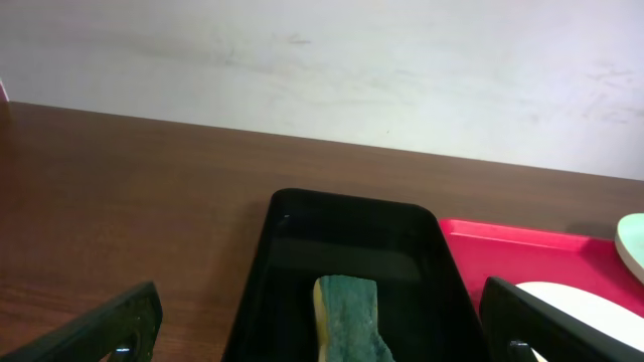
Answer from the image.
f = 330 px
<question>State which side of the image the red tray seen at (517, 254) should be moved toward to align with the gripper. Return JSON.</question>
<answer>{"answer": "left"}</answer>
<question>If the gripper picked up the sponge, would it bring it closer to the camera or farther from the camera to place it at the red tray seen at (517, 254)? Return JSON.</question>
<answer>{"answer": "farther"}</answer>
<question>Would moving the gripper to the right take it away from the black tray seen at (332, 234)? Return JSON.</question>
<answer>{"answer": false}</answer>
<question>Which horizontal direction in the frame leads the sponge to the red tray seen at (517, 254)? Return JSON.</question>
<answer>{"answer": "right"}</answer>
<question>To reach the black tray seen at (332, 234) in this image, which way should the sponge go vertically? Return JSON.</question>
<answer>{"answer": "up"}</answer>
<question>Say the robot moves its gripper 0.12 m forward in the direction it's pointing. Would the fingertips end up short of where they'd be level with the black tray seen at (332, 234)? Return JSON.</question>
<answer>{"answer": true}</answer>
